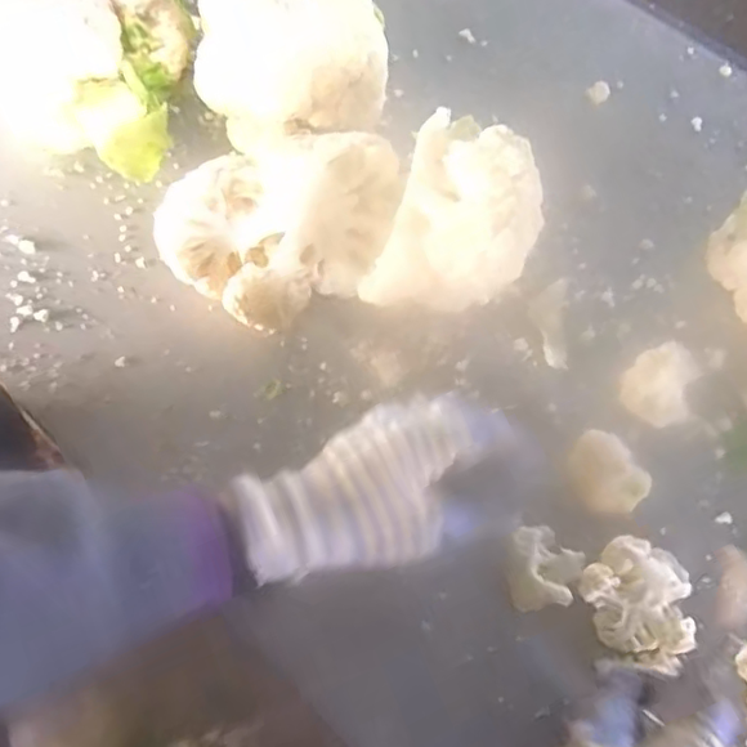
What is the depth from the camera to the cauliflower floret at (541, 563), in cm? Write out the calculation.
Opposite edges: (541, 525), (541, 609)
True span across the view ≈ 4.5 cm
Span in pixels = 609 - 525 = 84 px
Focal length ≈ 730 px
Distance from the camera = focal length × true span / span in pixels = 730 × 4.5 / 84 = 39.1 cm
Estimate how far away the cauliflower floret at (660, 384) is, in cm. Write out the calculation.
Opposite edges: (664, 342), (663, 427)
True span across the view ≈ 5.2 cm
Span in pixels = √((664 - 663)² + (427 - 342)²) = 85 px
Distance from the camera = focal length × true span / span in pixels = 730 × 5.2 / 85 = 44.7 cm
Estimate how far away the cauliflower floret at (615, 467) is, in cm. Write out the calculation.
Opposite edges: (577, 439), (634, 509)
True span across the view ≈ 5.2 cm
Span in pixels = √((634 - 577)² + (509 - 439)²) = 90 px
Distance from the camera = focal length × true span / span in pixels = 730 × 5.2 / 90 = 42.2 cm
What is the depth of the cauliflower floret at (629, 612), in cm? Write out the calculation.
Opposite edges: (636, 537), (637, 665)
True span across the view ≈ 6.7 cm
Span in pixels = √((637 - 636)² + (665 - 537)²) = 128 px
Distance from the camera = focal length × true span / span in pixels = 730 × 6.7 / 128 = 38.2 cm
